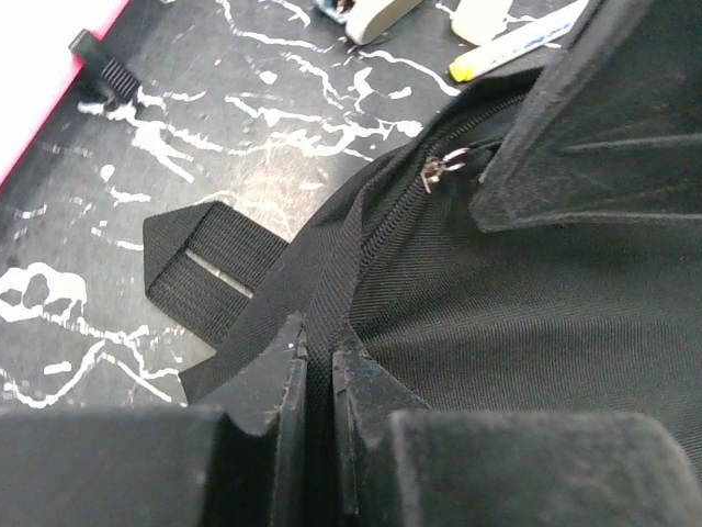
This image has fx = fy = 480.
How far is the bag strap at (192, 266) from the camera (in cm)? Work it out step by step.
True span ≈ 5.6 cm
Opposite edges: (162, 311), (232, 209)
Span in pixels = √((232 − 162)² + (311 − 209)²) = 124 px
Depth = focal length × true span ÷ span in pixels = 480 × 5.6 ÷ 124 = 21.7 cm
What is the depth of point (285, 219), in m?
0.23
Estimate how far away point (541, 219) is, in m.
0.14
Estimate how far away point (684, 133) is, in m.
0.11
